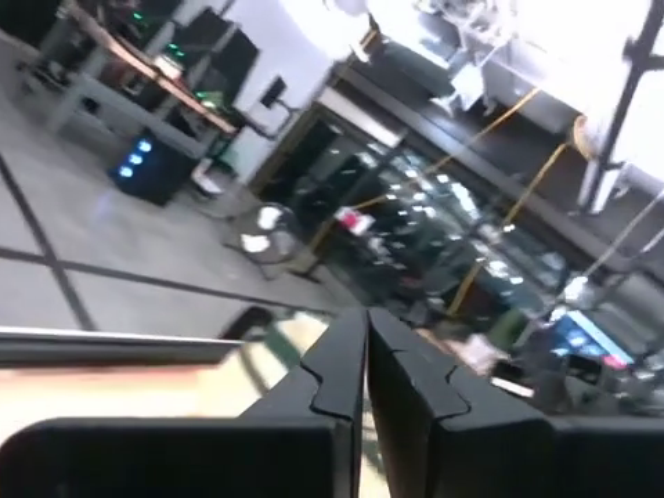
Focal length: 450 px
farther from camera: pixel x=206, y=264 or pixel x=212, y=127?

pixel x=212, y=127

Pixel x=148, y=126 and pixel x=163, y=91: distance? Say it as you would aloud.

twenty-nine centimetres

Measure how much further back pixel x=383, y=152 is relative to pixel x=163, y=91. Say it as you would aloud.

one hundred fifty-eight centimetres

